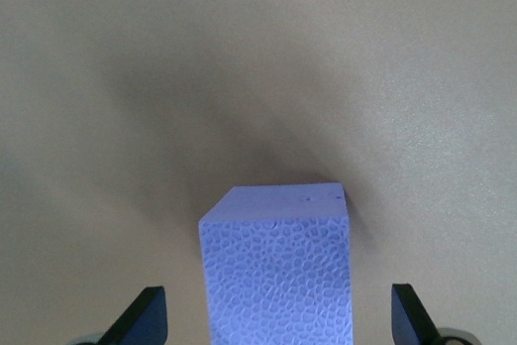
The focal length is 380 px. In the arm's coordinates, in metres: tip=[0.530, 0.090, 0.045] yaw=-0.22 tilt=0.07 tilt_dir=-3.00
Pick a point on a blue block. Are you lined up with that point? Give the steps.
Blue block: pixel (274, 240)
Where the gripper would land: (279, 291)
Offset right in the image ≈ -0.001 m
Offset up in the image ≈ 0.026 m
Image right, in the arm's axes = (cos(yaw), sin(yaw)) = (cos(-0.22), sin(-0.22)) = (0.976, -0.218)
Image up, in the arm's axes = (-sin(yaw), cos(yaw)) = (0.218, 0.976)
Move = offset right × image right + offset up × image up = -0.001 × (0.976, -0.218) + 0.026 × (0.218, 0.976) = (0.005, 0.026) m
Target = tip + move = (0.530, 0.090) + (0.005, 0.026) = (0.535, 0.116) m
Length of the move = √(0.005² + 0.026²) = 0.026 m
Lined up (within 0.02 m)? 0.026 ≥ 0.02, so no
